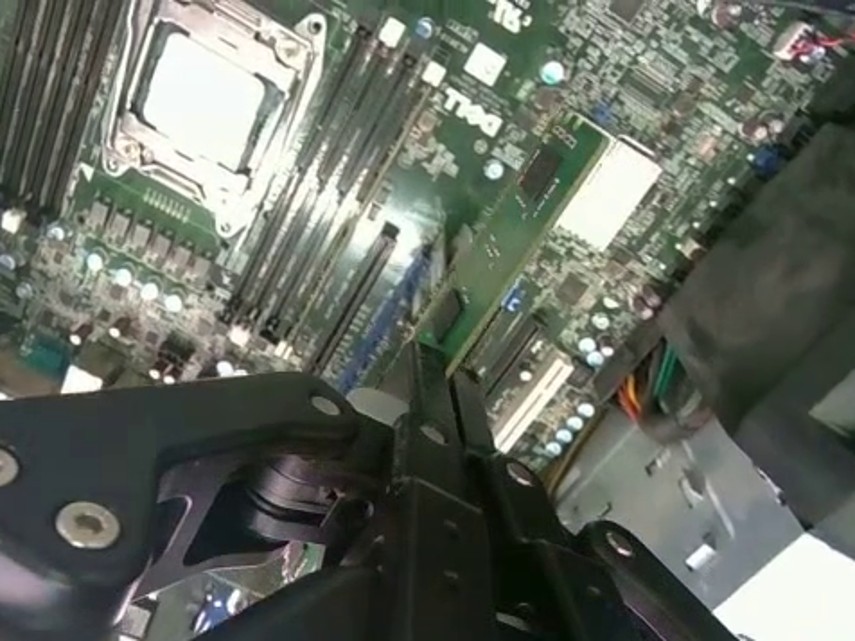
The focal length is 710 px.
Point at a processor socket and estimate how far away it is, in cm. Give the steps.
Position in the image: (216, 79)
Opposite edges: (120, 95), (297, 131)
Size in the image = sqrt((297 - 120)^2 + (131 - 95)^2) = 181 px
Actual size ≈ 7.6 cm
Distance from the camera = focal length * actual size / size in the image = 710 * 7.6 / 181 = 29.8 cm
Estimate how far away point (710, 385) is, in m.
0.26
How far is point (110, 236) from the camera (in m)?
0.34
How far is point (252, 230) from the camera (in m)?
0.33
